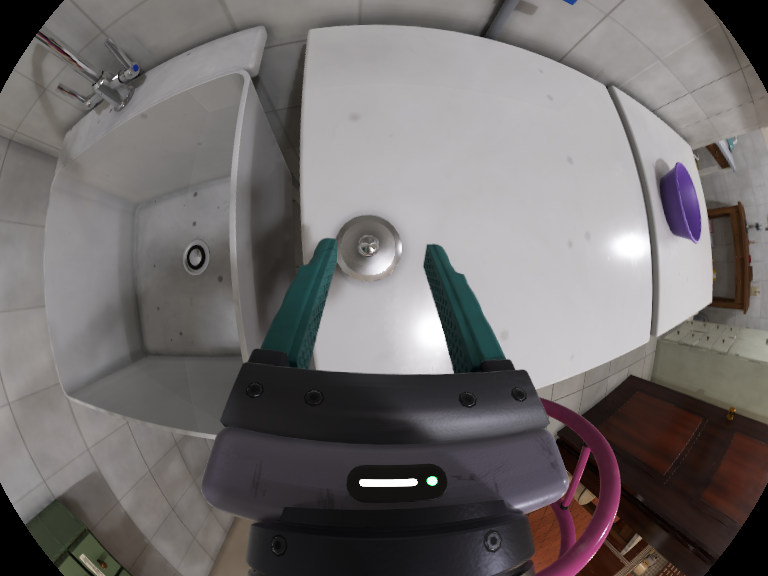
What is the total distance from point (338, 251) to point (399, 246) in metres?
0.061

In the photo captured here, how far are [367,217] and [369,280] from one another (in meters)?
0.063

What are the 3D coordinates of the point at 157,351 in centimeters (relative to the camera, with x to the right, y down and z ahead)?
(-63.3, 17.7, 51.5)

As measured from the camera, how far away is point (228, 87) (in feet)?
0.809

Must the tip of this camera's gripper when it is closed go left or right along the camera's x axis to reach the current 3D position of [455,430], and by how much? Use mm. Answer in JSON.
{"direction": "right", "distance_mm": 18}

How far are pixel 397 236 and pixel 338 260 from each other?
0.063m

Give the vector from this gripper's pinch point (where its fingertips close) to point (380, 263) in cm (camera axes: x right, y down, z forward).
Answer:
(-0.2, -0.1, 8.6)

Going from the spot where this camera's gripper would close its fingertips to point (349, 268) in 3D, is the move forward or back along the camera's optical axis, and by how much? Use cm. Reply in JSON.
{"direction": "forward", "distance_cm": 8.5}

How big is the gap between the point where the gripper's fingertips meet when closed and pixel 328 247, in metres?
0.036

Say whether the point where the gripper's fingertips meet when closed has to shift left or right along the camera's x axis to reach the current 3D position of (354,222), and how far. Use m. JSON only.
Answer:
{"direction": "left", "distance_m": 0.027}

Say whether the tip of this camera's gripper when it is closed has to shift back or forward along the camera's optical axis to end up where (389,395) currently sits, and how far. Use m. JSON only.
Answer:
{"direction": "back", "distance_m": 0.109}

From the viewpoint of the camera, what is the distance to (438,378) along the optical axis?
63 millimetres

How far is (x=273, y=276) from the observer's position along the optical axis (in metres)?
0.378

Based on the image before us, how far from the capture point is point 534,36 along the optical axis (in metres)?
0.249

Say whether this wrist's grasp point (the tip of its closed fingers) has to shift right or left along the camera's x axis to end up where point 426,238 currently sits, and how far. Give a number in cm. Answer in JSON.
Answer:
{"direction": "right", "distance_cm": 4.6}

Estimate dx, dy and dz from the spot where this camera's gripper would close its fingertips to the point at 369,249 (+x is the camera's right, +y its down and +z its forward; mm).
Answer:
(-11, -12, 66)

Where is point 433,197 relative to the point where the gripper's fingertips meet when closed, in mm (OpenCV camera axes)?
(55, -74, 96)

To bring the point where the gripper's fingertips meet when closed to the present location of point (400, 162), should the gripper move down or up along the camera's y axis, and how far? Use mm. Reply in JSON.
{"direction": "up", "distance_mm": 113}

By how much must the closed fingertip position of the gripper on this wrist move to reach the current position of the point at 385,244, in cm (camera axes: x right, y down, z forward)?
(0.3, -2.0, 8.6)

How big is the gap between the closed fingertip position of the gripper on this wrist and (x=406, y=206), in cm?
11.5
